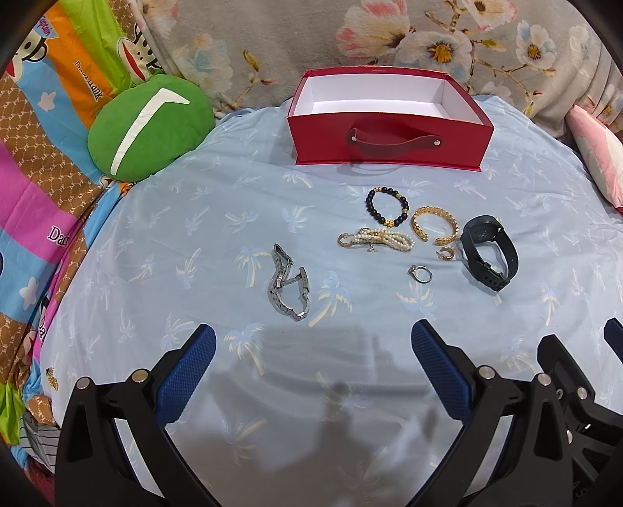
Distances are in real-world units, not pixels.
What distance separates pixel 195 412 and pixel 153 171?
553 millimetres

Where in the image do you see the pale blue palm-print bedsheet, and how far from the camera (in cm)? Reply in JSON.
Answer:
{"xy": [195, 218], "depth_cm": 33.7}

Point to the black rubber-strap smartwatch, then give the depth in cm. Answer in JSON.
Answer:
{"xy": [489, 251], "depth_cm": 22.8}

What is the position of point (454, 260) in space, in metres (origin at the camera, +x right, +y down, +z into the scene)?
(0.156, 0.008, 0.230)

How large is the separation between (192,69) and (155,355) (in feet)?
2.254

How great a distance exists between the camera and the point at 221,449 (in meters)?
0.145

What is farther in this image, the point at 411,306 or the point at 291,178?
the point at 291,178

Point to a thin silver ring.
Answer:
(421, 273)

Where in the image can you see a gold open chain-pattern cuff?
(433, 224)

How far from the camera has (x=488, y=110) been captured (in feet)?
1.348

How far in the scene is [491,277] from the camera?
0.193 m

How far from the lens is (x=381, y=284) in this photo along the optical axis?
0.748 feet

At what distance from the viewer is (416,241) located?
255 millimetres

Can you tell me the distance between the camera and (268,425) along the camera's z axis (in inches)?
6.25

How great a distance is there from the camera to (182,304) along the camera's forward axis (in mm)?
243

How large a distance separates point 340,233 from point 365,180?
4.40 inches

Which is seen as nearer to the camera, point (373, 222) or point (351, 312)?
point (351, 312)

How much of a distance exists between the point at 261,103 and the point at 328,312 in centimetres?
60.9

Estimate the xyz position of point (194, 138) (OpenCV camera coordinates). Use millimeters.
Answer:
(-312, -306, 533)

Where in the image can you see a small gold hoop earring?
(446, 253)

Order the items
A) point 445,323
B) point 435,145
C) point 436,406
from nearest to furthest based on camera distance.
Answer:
point 436,406 < point 445,323 < point 435,145

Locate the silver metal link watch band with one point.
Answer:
[289,281]

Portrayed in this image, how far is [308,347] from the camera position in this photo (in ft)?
0.655
